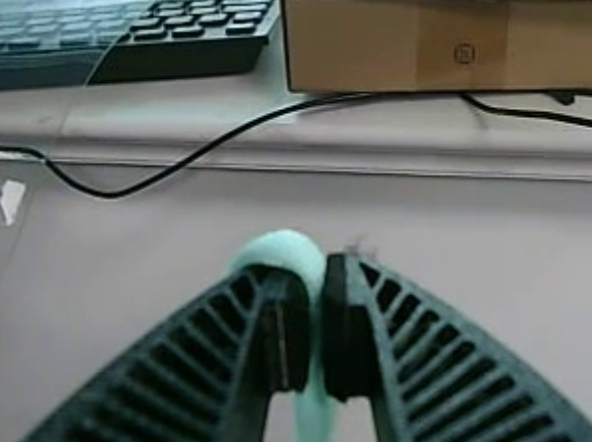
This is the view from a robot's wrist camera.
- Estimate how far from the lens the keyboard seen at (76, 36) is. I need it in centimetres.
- 43.1 cm
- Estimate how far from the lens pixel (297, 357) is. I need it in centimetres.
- 13.0 cm
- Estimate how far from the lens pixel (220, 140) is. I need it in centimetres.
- 38.2 cm
